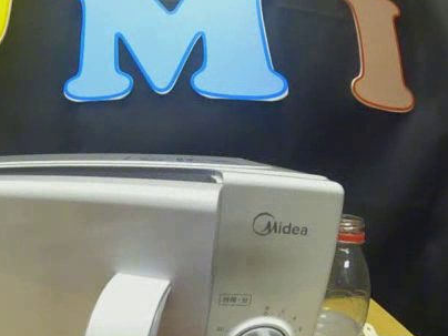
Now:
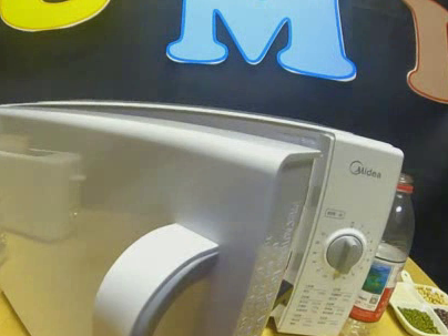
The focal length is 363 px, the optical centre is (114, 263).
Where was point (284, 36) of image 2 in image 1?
[198, 54]
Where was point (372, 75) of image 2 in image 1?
[307, 90]
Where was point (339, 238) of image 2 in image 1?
[247, 334]
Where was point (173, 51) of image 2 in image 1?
[71, 89]
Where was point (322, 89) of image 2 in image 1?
[246, 113]
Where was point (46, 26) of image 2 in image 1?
out of view
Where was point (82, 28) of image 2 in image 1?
out of view
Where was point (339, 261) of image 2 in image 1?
out of view
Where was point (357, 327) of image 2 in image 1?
out of view
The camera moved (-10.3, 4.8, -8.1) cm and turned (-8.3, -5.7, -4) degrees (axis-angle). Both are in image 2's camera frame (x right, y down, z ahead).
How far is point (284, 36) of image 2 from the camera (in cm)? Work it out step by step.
Same point in image 1: (198, 54)
Lens distortion: too large to triangulate
Estimated depth ≈ 45.8 cm
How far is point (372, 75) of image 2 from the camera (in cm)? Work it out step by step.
Same point in image 1: (307, 90)
Lens distortion: too large to triangulate
Estimated depth ≈ 42.9 cm
